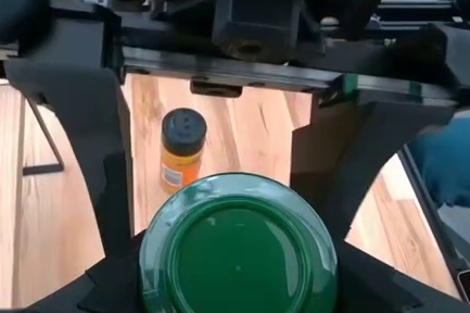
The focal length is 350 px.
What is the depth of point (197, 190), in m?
0.082
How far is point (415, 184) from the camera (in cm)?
47.4
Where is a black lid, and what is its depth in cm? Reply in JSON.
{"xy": [185, 127], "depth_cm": 34.2}
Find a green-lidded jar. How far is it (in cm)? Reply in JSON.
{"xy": [240, 283], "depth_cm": 7.6}
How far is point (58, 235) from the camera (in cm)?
39.5
